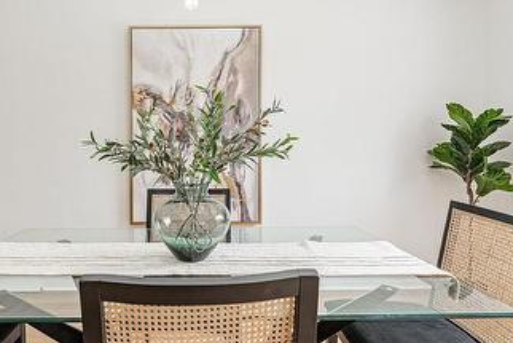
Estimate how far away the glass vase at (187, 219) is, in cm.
177.2
